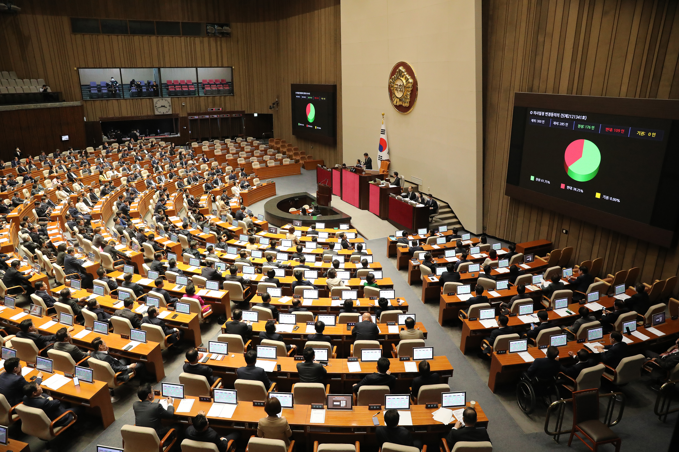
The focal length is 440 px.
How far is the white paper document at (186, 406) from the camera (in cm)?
582.8
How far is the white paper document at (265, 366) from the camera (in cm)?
660.2
